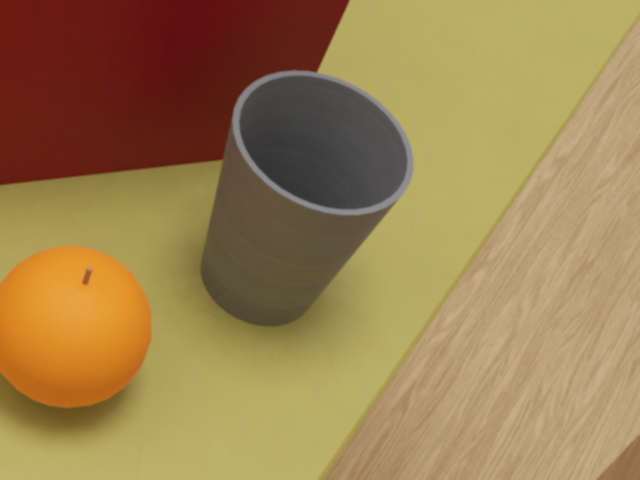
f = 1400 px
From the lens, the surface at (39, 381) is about 57.6 cm away.
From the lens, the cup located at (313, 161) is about 67.8 cm away.
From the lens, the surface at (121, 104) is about 66.7 cm away.
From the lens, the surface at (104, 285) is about 58.3 cm away.
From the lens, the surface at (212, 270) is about 66.6 cm away.
